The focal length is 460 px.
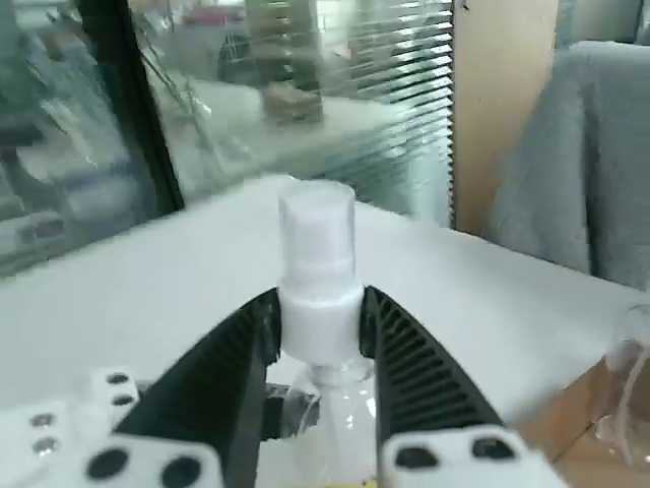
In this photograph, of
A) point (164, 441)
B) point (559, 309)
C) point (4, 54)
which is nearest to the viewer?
point (164, 441)

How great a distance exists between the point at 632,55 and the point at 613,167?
10.5cm

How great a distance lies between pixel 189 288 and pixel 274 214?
0.18m

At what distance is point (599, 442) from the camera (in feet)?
0.95

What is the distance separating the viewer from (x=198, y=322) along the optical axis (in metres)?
0.41

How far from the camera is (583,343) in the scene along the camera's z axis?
1.242 ft

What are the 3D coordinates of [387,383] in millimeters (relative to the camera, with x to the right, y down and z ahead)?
(11, 29, 97)

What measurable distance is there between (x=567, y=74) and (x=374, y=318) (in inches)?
18.08

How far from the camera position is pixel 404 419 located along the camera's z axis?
0.284 ft

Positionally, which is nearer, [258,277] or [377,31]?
[258,277]

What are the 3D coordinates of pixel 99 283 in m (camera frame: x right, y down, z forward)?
(-0.243, 0.040, 0.474)

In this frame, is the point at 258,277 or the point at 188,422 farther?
the point at 258,277

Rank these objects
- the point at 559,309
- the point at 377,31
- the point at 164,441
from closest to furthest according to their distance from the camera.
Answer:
the point at 164,441 → the point at 559,309 → the point at 377,31

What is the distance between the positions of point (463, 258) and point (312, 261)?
41.2 cm

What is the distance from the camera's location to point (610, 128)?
1.471 feet

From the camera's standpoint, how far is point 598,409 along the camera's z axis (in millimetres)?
299

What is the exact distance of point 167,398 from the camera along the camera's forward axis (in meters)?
0.09

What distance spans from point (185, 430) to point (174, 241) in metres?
0.50

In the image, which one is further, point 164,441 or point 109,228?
point 109,228

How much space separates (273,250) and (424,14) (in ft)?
2.40

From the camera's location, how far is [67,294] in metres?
0.46

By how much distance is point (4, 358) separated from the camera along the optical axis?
0.38m

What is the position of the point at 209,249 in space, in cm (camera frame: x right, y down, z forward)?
(-14.5, 0.6, 52.8)
